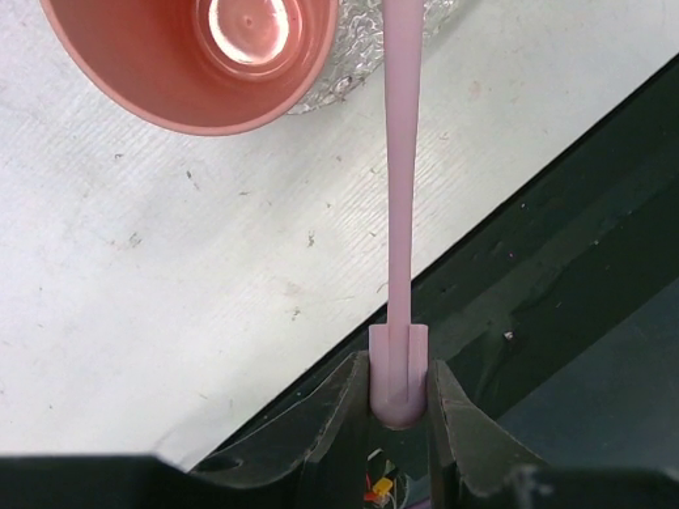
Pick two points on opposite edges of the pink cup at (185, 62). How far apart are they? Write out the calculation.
Actual size ≈ 7.5 cm
Edge pixels: (77, 62), (323, 62)
Size in pixels = 323 − 77 = 246 px
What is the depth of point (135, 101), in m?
0.165
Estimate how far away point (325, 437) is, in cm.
8.6
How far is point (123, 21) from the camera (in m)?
0.187
